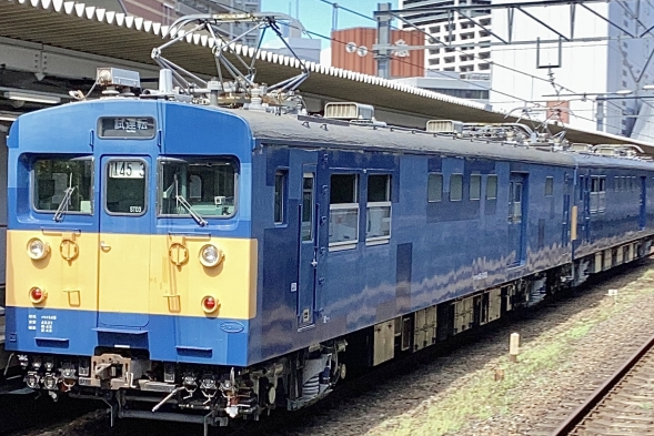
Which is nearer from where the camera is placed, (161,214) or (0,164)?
(161,214)

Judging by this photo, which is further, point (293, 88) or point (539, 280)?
point (539, 280)

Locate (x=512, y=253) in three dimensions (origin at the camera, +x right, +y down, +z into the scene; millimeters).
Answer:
(2686, 515, 15093)

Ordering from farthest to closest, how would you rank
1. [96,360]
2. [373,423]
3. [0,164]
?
[0,164], [373,423], [96,360]

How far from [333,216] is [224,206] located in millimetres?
1516

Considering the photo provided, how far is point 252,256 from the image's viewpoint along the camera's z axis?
26.2 feet

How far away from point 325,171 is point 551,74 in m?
19.6

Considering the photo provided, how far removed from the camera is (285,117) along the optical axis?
897 centimetres

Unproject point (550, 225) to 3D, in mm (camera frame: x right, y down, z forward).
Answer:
(3654, 127, 17060)

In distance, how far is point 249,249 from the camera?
7.97 meters

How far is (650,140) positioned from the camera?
68.8 m

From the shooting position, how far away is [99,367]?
8.19 m

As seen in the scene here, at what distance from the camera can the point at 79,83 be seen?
13050 mm

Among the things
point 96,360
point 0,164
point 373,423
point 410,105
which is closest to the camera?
point 96,360

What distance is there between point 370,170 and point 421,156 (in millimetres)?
1388

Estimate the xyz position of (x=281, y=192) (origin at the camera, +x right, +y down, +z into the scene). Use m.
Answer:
(-0.37, -0.21, 8.53)

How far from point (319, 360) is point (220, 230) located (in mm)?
1971

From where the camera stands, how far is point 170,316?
8.14 m

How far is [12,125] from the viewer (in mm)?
8745

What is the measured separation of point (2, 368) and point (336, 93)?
10737 millimetres

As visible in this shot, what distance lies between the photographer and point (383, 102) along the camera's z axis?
2076cm

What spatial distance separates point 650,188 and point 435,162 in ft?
53.4

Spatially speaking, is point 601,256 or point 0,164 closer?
point 0,164
